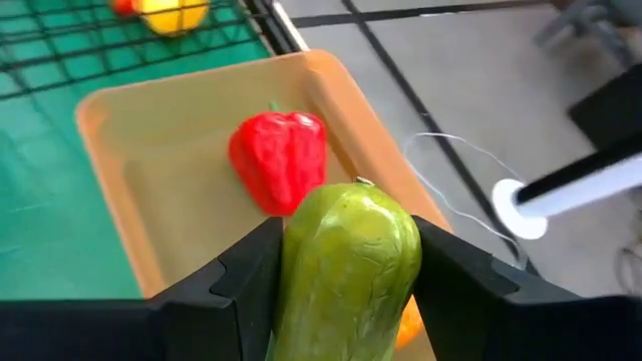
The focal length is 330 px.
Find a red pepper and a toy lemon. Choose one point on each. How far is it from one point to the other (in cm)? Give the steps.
Red pepper: pixel (277, 143), depth ≈ 21.8 cm
Toy lemon: pixel (173, 16), depth ≈ 27.8 cm
Offset in the image plane ≈ 15.2 cm
Depth offset = 27.8 - 21.8 = 6.0 cm
Straight-line distance = √(offset in the image plane² + depth offset²) = √(15.2² + 6.0²) = 16.3 cm
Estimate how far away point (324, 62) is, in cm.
26.8
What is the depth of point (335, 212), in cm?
8.3
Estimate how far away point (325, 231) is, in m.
0.081
